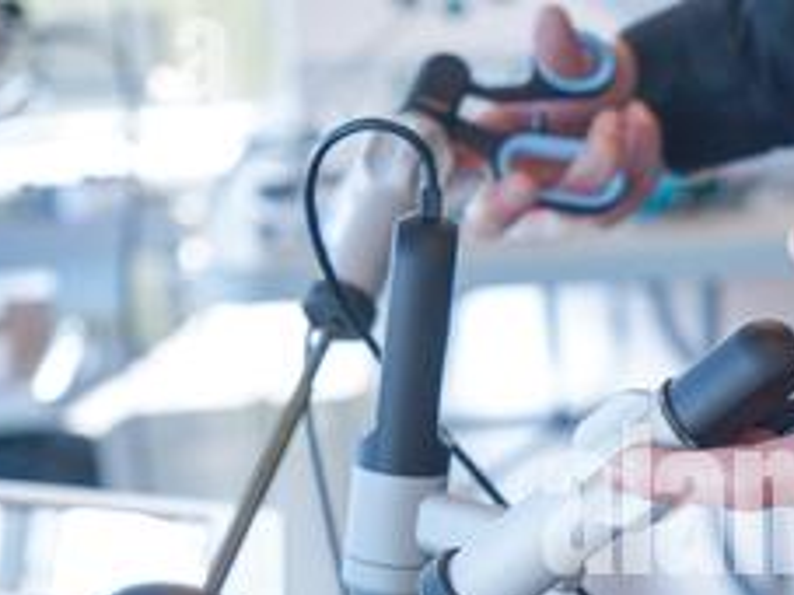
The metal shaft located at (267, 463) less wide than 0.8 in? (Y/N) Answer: Y.
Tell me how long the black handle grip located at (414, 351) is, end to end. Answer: 3.5 in.
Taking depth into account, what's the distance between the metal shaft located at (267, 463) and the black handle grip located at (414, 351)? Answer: 6.5 in.
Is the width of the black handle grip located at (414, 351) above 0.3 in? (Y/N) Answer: Y.
